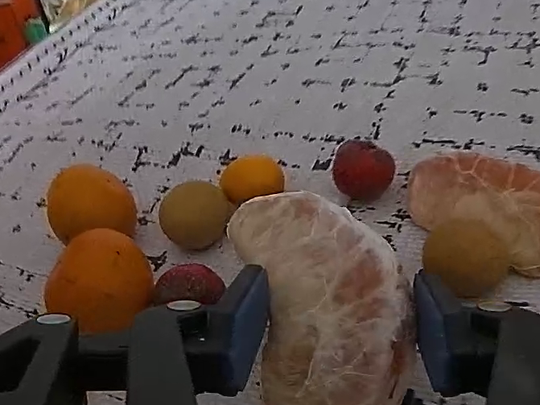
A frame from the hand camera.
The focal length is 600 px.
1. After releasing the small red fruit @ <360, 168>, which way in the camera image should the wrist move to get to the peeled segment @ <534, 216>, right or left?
right
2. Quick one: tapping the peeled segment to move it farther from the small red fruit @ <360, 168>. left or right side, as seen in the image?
left
